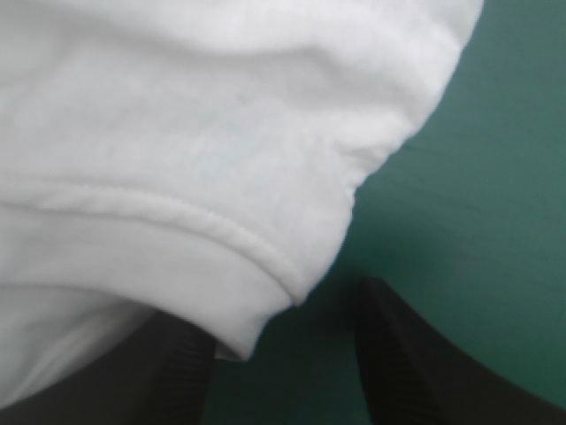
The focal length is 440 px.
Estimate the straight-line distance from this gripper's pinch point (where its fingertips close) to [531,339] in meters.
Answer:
0.068

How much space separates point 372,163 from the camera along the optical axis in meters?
0.106

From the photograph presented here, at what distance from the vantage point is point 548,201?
0.115 metres

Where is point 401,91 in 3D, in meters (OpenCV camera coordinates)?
(0.027, -0.023, 0.099)

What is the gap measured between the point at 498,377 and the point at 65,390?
0.070m

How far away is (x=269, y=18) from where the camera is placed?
3.75 inches

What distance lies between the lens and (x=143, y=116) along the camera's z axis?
3.83 inches

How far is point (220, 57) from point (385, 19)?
37mm

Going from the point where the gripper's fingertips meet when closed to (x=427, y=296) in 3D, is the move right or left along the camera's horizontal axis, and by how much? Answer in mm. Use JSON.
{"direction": "right", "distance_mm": 38}

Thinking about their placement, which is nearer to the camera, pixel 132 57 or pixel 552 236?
pixel 132 57

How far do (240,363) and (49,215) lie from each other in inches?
2.46

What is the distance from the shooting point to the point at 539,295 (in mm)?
120

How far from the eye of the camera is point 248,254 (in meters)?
0.099

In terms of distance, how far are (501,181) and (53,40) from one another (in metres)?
0.111

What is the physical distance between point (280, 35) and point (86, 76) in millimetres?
43

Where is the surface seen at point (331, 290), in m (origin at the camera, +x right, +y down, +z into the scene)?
(0.013, 0.027, 0.117)

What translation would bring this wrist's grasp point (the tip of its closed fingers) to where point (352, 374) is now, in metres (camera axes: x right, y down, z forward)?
(0.018, 0.019, 0.001)

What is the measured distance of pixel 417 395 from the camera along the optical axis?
74 mm

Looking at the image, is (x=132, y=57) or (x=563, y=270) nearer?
(x=132, y=57)

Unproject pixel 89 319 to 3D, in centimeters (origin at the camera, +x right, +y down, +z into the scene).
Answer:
(-4.5, 3.0, 10.4)

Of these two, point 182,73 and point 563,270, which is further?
point 563,270

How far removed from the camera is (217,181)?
3.86 inches

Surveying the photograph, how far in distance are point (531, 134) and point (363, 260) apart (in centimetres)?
5.3

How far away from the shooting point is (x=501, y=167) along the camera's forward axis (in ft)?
0.368
